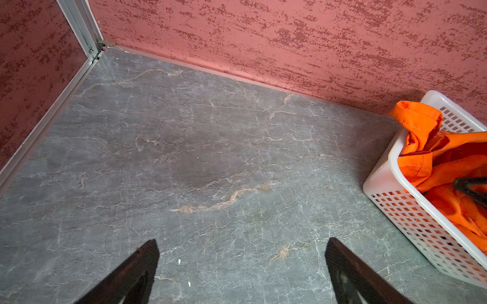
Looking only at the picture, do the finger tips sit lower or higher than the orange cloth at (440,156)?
Lower.

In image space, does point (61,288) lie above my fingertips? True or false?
False.

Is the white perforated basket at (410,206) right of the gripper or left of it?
right

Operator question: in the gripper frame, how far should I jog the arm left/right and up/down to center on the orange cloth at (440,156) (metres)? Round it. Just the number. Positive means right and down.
0.36, 0.06

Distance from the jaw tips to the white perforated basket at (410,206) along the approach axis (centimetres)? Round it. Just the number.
14

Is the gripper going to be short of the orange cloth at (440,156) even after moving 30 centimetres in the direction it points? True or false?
False.

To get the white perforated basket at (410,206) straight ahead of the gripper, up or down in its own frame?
down

